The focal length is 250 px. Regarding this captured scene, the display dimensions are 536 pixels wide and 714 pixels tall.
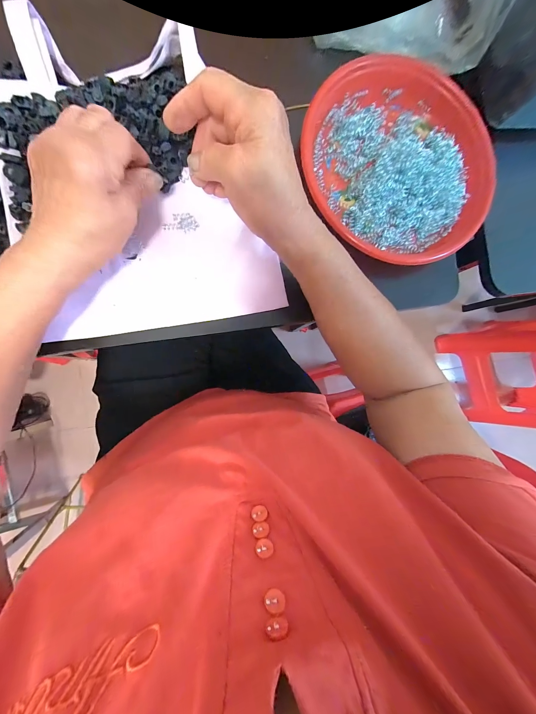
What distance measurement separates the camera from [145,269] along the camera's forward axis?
0.27 metres

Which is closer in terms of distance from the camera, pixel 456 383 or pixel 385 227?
pixel 385 227

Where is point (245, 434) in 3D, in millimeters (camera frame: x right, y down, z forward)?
(-23, 78, 252)

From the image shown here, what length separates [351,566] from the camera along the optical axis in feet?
0.51

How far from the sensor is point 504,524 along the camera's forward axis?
0.552ft

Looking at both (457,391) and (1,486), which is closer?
(1,486)

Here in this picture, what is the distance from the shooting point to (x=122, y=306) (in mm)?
265

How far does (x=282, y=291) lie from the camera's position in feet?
0.94

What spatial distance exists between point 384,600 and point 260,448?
12.8cm

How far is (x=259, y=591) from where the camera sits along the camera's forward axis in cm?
15.4

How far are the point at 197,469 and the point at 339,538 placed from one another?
0.400 feet

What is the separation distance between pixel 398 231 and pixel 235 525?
0.35 meters

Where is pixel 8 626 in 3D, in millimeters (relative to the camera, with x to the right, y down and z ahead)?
(-140, 145, 134)

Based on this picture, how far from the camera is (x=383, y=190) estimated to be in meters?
0.29

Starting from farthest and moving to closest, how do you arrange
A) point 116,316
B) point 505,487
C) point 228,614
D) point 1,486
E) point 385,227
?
point 1,486 → point 385,227 → point 116,316 → point 505,487 → point 228,614

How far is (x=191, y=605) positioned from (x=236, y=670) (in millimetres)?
38

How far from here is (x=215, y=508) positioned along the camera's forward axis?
0.19 meters

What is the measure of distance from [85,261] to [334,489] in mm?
270

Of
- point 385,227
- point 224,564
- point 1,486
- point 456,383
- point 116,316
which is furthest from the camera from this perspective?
point 456,383

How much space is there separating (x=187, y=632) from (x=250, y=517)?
0.07 m

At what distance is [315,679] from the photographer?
11.5 centimetres

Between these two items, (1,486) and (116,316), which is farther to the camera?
(1,486)

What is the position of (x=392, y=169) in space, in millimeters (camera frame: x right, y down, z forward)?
(139, -210, 284)
